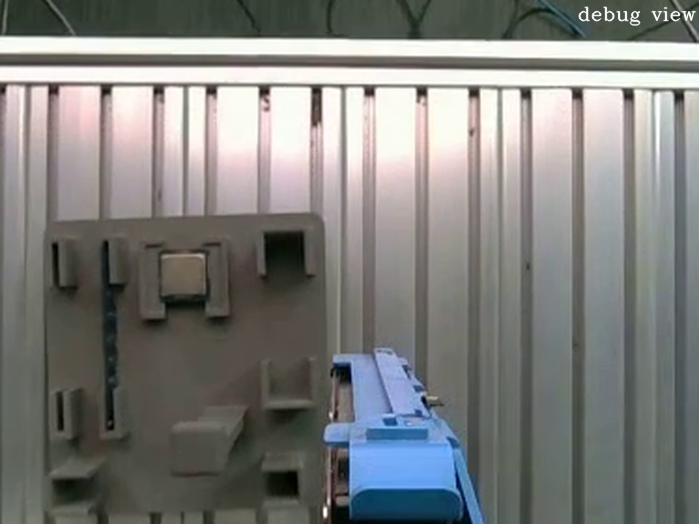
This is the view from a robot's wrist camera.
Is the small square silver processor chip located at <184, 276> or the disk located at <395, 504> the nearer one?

The disk.

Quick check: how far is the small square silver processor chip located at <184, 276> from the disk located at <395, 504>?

44.5 cm.

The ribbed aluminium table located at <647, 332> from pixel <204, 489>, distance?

35.5 cm.

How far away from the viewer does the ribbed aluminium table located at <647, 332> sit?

56.5 cm.

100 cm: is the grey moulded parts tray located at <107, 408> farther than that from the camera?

No.

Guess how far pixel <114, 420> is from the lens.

52.4 cm.

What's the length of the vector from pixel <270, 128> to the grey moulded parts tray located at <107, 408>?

23.9 cm.

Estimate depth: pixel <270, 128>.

57.1 cm.

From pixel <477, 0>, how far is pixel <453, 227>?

101.6 cm.

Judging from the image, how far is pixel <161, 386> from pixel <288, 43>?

27.4 cm.

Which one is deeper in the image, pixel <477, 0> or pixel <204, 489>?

Pixel <477, 0>.

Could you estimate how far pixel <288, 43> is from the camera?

57.1 cm.

